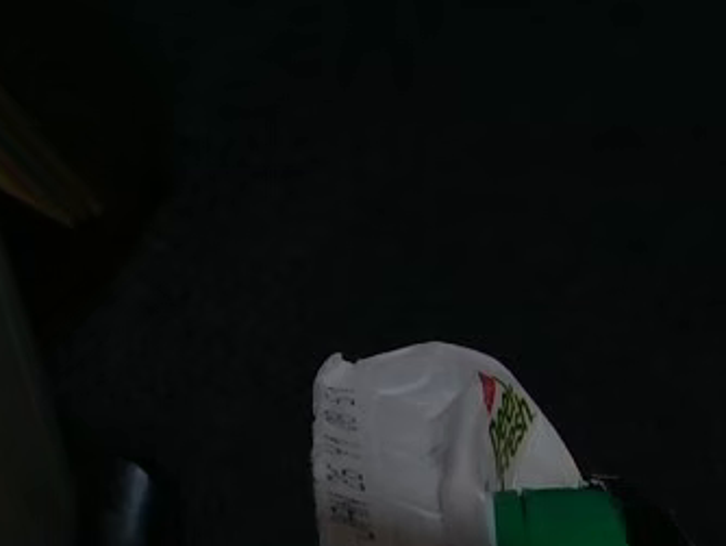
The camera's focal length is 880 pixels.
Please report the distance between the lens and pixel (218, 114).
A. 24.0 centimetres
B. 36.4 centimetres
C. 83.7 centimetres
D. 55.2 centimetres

D.

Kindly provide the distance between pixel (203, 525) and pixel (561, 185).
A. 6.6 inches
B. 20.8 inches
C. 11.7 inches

C.

